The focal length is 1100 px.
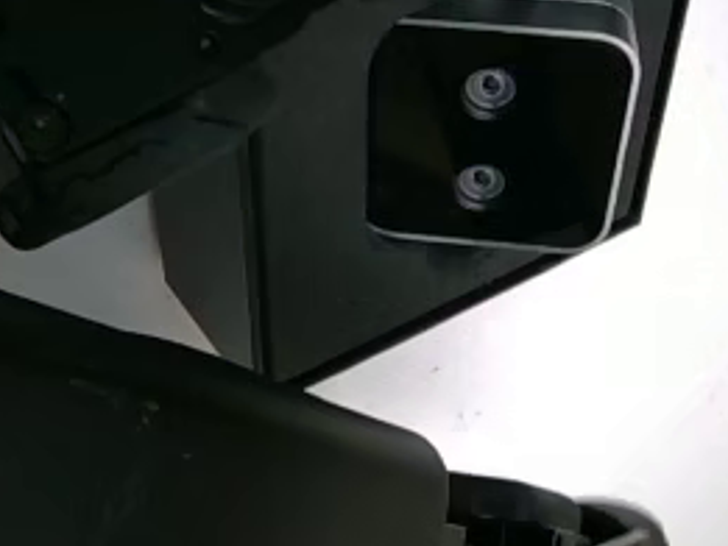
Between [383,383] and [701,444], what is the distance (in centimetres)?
21.3

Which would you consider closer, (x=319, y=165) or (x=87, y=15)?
(x=87, y=15)

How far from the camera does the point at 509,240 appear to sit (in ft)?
0.578

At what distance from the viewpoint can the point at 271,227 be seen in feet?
0.520

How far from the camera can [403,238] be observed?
0.174 meters

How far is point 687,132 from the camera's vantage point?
0.934 ft

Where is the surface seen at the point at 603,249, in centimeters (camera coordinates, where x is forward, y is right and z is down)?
(29.8, 6.5, -0.7)

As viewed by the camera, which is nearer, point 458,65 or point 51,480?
point 51,480

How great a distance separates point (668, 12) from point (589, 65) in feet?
0.117

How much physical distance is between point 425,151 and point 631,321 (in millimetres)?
189

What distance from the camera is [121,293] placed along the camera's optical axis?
0.203m

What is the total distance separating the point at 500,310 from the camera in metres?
0.286

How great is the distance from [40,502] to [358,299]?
11.6 cm

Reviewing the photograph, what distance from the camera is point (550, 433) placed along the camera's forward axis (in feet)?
1.148

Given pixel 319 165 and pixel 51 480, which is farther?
pixel 319 165

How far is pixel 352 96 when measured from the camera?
0.152 metres

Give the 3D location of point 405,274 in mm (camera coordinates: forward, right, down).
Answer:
(182, 7, 0)

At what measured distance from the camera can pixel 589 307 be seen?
1.028 ft

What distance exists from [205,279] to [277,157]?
0.038 m

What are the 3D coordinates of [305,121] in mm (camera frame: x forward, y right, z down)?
(150, -8, -21)

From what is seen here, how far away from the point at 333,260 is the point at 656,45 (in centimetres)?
6.8
